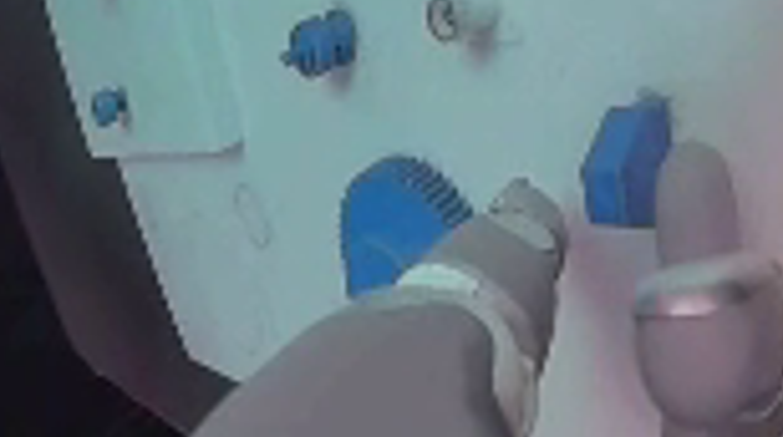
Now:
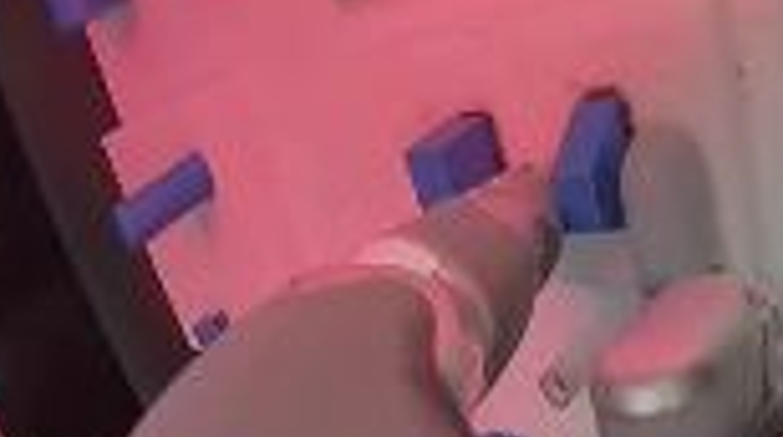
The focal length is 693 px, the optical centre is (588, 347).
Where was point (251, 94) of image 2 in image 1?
out of view
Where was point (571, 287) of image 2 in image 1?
out of view
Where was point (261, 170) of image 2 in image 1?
out of view
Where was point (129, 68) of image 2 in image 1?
out of view
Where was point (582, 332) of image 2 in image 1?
out of view
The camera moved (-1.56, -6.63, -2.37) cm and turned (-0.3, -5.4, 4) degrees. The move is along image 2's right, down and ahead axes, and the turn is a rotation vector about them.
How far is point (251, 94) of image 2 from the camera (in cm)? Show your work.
In image 1: out of view, so can't triangulate
Depth by eye ≈ 21.6 cm
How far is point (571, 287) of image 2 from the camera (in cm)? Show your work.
In image 1: out of view, so can't triangulate
Depth by eye ≈ 17.2 cm
